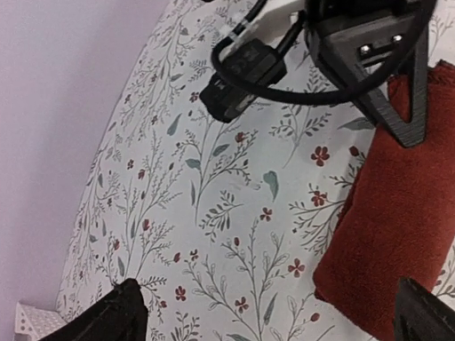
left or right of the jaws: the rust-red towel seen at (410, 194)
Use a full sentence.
Aligning the TCP with the rust-red towel seen at (410, 194) requires a shift to the right.
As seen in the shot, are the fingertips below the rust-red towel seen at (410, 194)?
Yes.
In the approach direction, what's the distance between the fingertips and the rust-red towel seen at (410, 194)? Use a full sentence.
Along the tool axis, the rust-red towel seen at (410, 194) sits beyond the tool tip by 6.6 cm.
